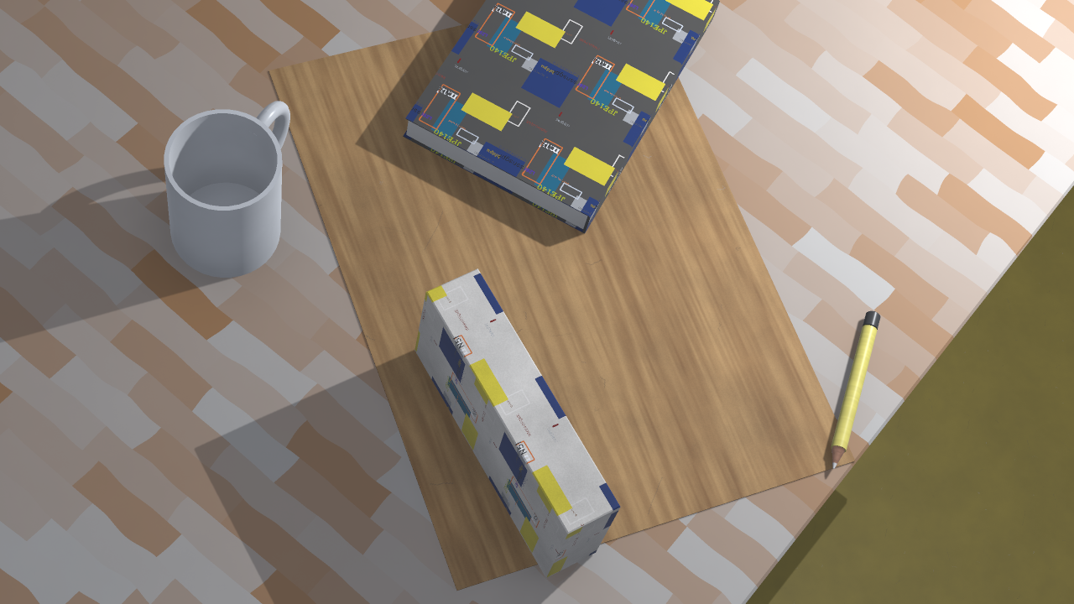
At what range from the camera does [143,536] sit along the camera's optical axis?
1117 mm

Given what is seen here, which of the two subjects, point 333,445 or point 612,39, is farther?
point 612,39

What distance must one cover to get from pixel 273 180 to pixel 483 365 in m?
0.178

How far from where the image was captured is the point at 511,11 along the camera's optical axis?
129.2cm

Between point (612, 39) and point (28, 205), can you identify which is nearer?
point (28, 205)

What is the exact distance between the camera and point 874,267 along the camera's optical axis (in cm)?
127.2

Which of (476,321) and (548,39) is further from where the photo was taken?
(548,39)

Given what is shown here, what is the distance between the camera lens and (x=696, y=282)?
4.089ft

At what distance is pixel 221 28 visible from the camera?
128.3 cm

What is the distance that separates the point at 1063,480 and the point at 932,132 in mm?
927

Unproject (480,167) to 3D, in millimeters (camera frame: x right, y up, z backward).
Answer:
(-39, 93, -1250)

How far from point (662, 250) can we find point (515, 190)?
11.0cm

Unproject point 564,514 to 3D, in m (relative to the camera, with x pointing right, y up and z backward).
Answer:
(0.016, -0.125, -1.064)

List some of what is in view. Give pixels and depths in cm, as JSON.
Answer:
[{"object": "mug", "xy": [226, 176], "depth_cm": 121.8}, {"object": "book", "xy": [556, 94], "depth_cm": 126.7}]

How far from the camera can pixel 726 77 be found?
4.344ft

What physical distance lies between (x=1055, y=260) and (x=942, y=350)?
1073 millimetres

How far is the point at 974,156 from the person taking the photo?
1.324m

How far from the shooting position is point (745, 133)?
1.305m
